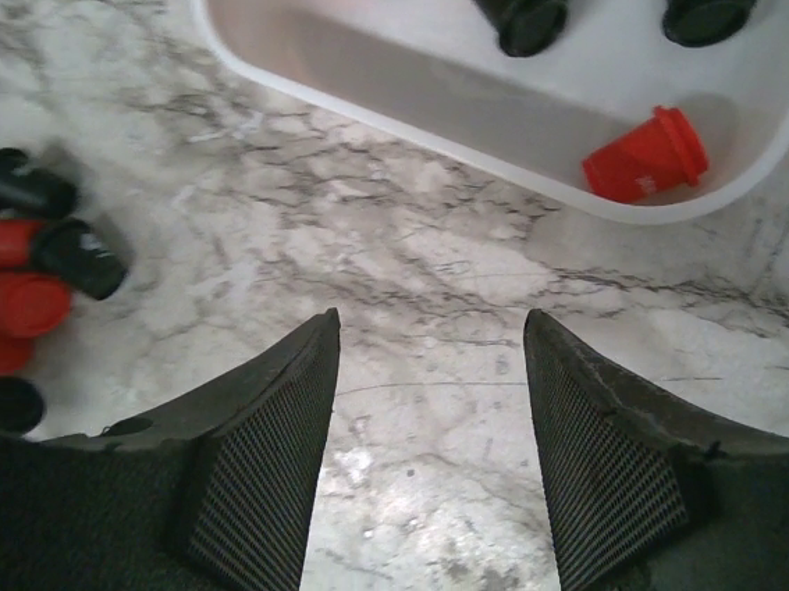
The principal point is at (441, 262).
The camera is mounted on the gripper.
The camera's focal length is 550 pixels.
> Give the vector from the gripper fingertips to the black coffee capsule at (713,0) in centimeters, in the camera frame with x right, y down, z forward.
(11.3, -12.0, 6.3)
